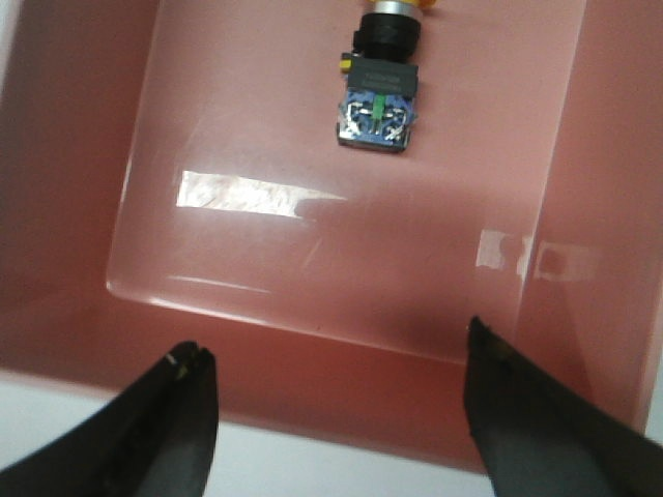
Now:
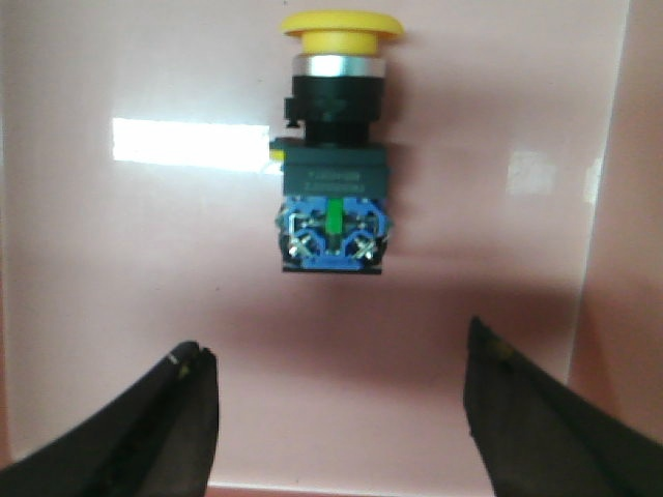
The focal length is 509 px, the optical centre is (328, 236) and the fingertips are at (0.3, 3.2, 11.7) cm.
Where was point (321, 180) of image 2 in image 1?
[373, 79]
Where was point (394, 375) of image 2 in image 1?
[401, 257]
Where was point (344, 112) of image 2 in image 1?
[395, 37]
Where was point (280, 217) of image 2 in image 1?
[342, 105]
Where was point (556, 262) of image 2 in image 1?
[526, 178]
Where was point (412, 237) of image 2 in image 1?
[426, 148]
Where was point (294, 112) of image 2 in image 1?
[360, 39]
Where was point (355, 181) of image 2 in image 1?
[396, 83]
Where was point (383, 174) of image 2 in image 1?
[415, 81]
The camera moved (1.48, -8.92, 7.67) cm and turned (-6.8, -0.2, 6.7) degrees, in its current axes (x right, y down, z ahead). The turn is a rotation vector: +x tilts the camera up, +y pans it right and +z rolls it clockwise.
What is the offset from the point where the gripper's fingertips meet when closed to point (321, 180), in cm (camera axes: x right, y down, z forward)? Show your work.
Same point in image 1: (373, 79)
Lens distortion: small
Without the rotation = (373, 79) rotated by (6.8, 0.2, -6.7) degrees = (354, 5)
Shift in y = 5 - 180 = -175 px
Pixels from centre = 5 - 236 = -231 px
Depth = (focal length * move down - pixels from centre * move ahead) / shift = (509 * (-8.92) - (-231) * 7.67) / (-175) = (-4540.28 - (-1771.77)) / (-175) = -2768.51 / (-175) = 15.8 cm
Right of the camera = (x - centre x) * depth / focal length = (321 - 328) * 15.8 / 509 = -0.2 cm
Down from the camera = (y - centre y) * depth / focal length = (180 - 236) * 15.8 / 509 = -1.7 cm
Offset = (right, down, depth) - fingertips = (-0.2, -1.7, 15.8) - (0.3, 3.2, 11.7) = (-0.5, -4.9, 4.1) cm
Would the fingertips close on that exact spot? no
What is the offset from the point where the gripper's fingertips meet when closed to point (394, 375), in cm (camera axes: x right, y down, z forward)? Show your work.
Same point in image 1: (401, 257)
Lens distortion: small
Without the rotation = (401, 257) rotated by (6.8, 0.2, -6.7) degrees = (401, 188)
Shift in y = 188 - 375 = -187 px
Pixels from centre = 188 - 236 = -48 px
Depth = (focal length * move down - pixels from centre * move ahead) / shift = (509 * (-8.92) - (-48) * 7.67) / (-187) = (-4540.28 - (-368.16)) / (-187) = -4172.12 / (-187) = 22.3 cm
Right of the camera = (x - centre x) * depth / focal length = (394 - 328) * 22.3 / 509 = 2.9 cm
Down from the camera = (y - centre y) * depth / focal length = (375 - 236) * 22.3 / 509 = 6.1 cm
Offset = (right, down, depth) - fingertips = (2.9, 6.1, 22.3) - (0.3, 3.2, 11.7) = (2.6, 2.9, 10.6) cm
Would the fingertips close on that exact spot? no
